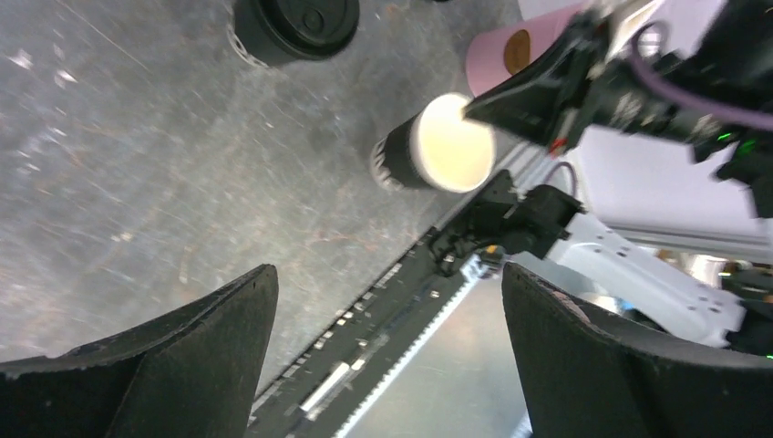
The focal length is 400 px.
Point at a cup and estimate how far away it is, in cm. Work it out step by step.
Pixel: (436, 154)
Edges: (408, 119), (462, 192)
Size in pixels = √((462 - 408)² + (192 - 119)²) = 91 px
True size ≈ 8.2 cm
Depth = focal length × true size / size in pixels = 400 × 8.2 / 91 = 36.0 cm
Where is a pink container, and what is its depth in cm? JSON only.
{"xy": [487, 72], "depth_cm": 54.2}
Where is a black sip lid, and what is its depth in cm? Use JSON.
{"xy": [285, 31], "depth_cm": 28.2}
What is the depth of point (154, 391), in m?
0.071
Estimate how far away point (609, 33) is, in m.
0.280
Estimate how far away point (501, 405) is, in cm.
70.1
